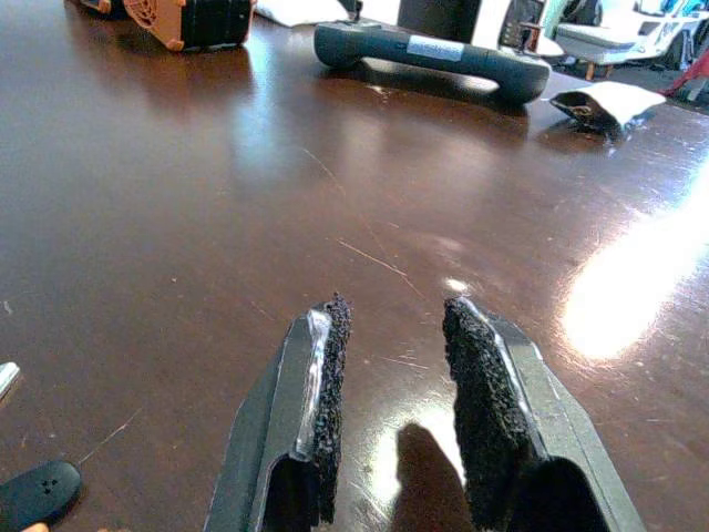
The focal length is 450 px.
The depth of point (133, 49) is 0.40 metres.
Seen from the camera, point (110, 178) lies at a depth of 0.20 metres.
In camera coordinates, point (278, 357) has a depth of 0.08 metres.
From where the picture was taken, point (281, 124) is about 0.29 metres away.
